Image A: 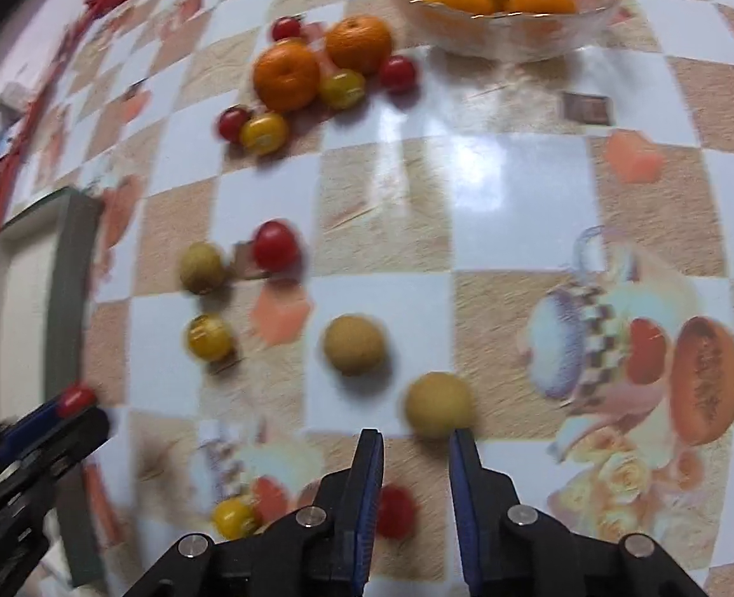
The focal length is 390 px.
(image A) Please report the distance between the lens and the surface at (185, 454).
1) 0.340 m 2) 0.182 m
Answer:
2)
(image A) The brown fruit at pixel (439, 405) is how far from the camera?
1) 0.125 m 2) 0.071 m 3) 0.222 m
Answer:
1)
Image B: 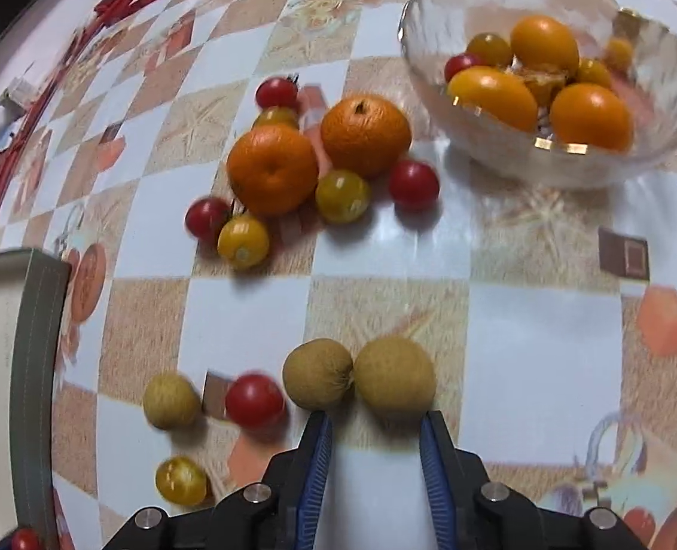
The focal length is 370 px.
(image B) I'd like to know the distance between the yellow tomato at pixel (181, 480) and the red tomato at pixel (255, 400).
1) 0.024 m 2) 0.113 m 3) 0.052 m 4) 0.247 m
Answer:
3)
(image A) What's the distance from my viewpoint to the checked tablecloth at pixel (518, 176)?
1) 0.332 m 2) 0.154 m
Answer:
2)
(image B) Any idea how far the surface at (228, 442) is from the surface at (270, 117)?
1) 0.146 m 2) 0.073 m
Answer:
1)
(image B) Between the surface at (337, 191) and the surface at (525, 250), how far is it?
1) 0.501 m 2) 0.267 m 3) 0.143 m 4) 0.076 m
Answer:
4)
